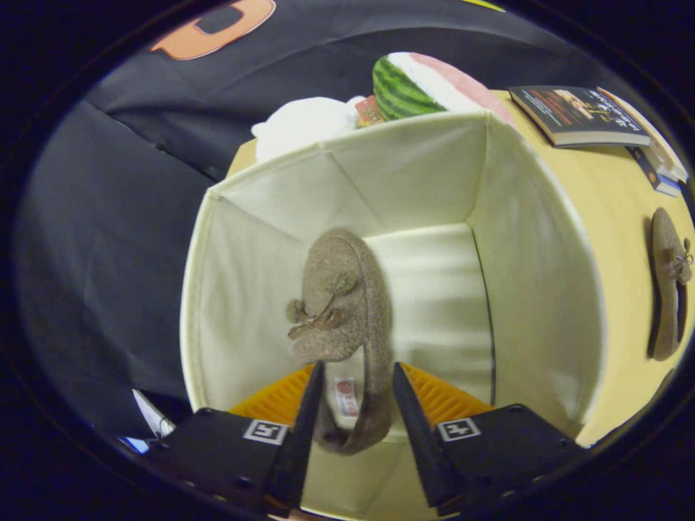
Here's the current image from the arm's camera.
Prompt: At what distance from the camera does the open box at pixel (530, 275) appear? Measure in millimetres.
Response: The depth is 98 mm.

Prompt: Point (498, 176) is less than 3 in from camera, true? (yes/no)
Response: no

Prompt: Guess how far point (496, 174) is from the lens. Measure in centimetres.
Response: It's 11.3 cm away.

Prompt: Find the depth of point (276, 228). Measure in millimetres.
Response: It's about 219 mm away.

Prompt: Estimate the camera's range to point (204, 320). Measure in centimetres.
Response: Around 12.0 cm.

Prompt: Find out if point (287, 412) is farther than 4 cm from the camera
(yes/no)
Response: yes

